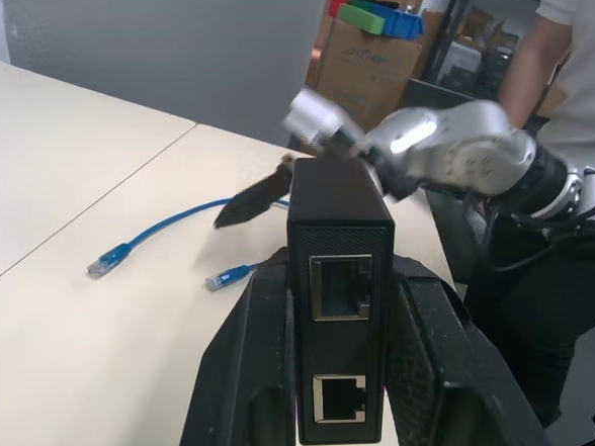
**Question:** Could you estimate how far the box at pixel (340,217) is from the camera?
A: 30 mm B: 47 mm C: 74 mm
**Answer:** C: 74 mm

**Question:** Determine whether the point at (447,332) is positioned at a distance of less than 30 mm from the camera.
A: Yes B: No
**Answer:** B: No

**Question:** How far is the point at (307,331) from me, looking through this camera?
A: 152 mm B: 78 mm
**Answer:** B: 78 mm

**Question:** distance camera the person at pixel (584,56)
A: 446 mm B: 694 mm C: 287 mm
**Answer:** B: 694 mm

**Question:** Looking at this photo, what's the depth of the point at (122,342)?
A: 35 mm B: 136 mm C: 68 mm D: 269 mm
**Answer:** D: 269 mm

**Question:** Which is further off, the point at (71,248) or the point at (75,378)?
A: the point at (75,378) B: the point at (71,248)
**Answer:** B: the point at (71,248)

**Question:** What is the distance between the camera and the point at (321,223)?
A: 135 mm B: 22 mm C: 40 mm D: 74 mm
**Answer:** D: 74 mm

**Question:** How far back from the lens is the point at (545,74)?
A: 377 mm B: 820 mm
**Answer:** B: 820 mm

